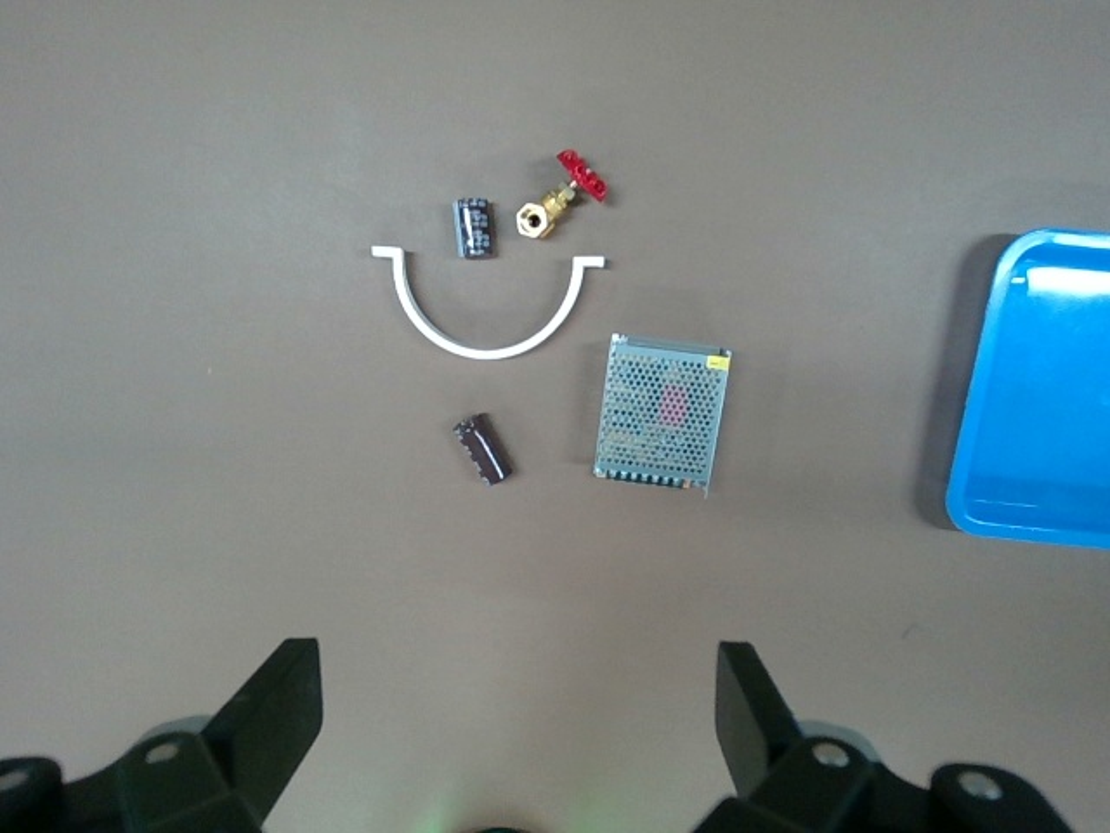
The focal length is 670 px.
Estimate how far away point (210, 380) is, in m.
0.622
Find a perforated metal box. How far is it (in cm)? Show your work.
Position in the image: (665, 386)
Edges: (602, 404), (719, 420)
Size in pixels = sqrt((719 - 602)^2 + (420 - 404)^2) = 118 px
True size: about 10.0 cm
Distance from the camera = focal length * true size / size in pixels = 670 * 10.0 / 118 = 56.8 cm
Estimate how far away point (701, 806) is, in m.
0.689
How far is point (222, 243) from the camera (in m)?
0.597
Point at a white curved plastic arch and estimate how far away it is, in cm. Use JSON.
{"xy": [592, 261], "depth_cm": 56.3}
